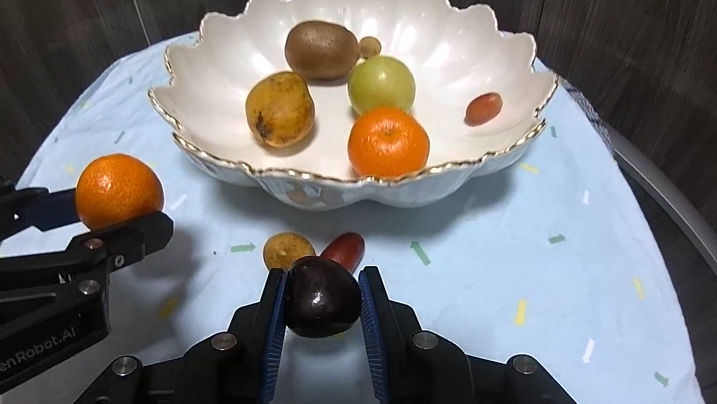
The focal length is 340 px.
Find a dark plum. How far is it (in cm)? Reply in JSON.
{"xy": [322, 297], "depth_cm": 10.3}
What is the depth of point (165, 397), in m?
0.062
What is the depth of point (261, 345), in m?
0.077
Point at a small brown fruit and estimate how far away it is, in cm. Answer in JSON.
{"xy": [288, 250], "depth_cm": 16.1}
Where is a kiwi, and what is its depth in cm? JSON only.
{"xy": [322, 51], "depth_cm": 25.2}
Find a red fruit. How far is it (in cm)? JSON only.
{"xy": [346, 248], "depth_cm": 16.9}
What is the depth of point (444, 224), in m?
0.186
